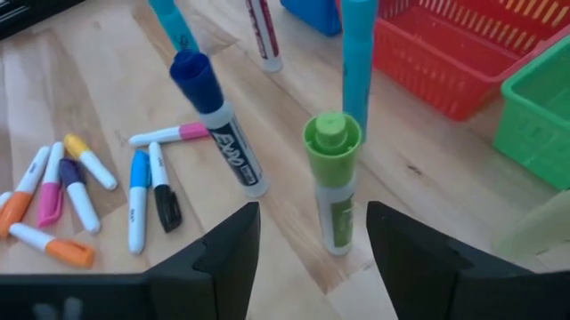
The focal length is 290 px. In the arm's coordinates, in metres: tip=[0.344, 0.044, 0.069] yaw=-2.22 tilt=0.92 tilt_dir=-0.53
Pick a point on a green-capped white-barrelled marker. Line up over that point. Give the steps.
Green-capped white-barrelled marker: pixel (330, 183)
Going straight down, the gripper lands at: (324, 262)
Error right in the picture ≈ 0.008 m
Error up in the picture ≈ 0.005 m
Picture right, in the arm's axes = (cos(yaw), sin(yaw)) = (cos(-2.22), sin(-2.22)) = (-0.605, -0.797)
Picture up, in the arm's axes = (-sin(yaw), cos(yaw)) = (0.797, -0.605)
Move = error right × picture right + error up × picture up = 0.008 × (-0.605, -0.797) + 0.005 × (0.797, -0.605) = (-0.001, -0.009) m
Goal = tip + move = (0.344, 0.044) + (-0.001, -0.009) = (0.343, 0.035) m
Distance to move = √((-0.001)² + (-0.009)²) = 0.009 m
Lined up before the move (within 0.02 m)? 0.009 < 0.02, so yes
